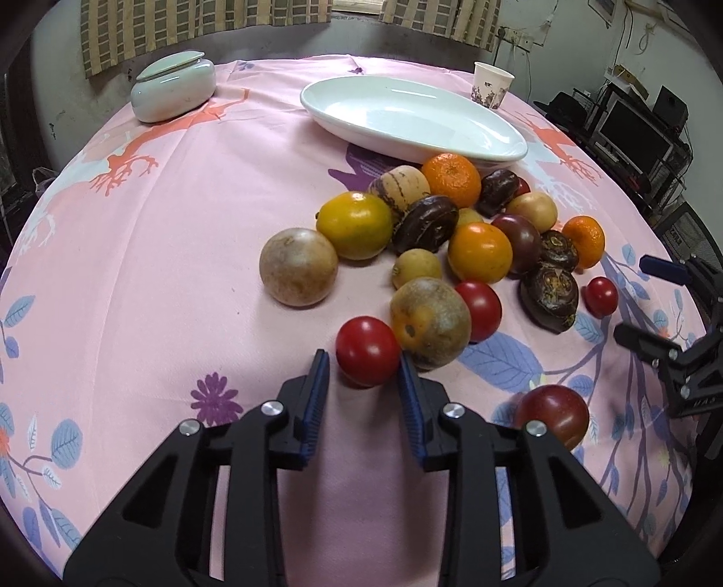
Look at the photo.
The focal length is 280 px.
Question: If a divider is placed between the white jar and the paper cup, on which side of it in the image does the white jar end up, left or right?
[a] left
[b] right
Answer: a

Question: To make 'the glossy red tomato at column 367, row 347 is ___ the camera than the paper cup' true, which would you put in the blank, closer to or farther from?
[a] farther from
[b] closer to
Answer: b

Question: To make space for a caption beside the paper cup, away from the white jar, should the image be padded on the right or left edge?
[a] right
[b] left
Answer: a

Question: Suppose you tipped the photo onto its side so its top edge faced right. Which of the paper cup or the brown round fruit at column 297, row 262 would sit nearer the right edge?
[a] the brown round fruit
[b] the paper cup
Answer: b

